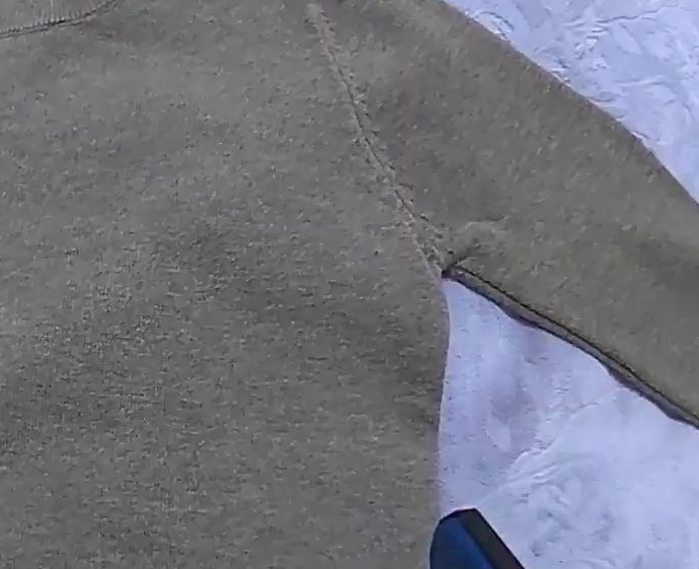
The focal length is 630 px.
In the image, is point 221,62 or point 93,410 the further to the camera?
point 221,62

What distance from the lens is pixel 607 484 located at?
284 millimetres

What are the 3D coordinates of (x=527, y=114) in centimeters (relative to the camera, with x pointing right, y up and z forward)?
(10.4, 9.5, 33.4)

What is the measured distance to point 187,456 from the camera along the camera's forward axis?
244mm

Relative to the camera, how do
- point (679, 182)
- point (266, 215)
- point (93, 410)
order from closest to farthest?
point (93, 410), point (266, 215), point (679, 182)

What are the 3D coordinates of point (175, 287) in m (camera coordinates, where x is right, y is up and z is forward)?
(-0.075, -0.001, 0.262)

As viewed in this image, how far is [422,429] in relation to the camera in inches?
10.78

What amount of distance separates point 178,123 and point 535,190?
7.36 inches

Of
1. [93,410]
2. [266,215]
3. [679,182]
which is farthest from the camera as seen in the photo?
[679,182]

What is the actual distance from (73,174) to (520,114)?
9.41 inches

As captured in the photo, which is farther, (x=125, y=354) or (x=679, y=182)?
(x=679, y=182)

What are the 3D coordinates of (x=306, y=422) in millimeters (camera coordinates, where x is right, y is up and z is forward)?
(-18, -59, 263)

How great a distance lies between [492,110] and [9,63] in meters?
0.26

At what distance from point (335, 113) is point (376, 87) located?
28mm

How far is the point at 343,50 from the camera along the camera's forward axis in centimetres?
31.2

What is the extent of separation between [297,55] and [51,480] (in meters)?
0.24

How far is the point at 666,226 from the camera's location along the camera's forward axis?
33.5cm

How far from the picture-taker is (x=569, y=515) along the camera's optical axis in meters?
0.27

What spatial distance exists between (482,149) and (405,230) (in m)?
0.07

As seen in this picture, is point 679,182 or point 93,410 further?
point 679,182

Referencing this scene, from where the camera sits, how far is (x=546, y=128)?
0.34 meters

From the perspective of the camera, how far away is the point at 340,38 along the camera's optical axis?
1.030 feet

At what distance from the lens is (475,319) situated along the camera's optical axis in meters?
0.30
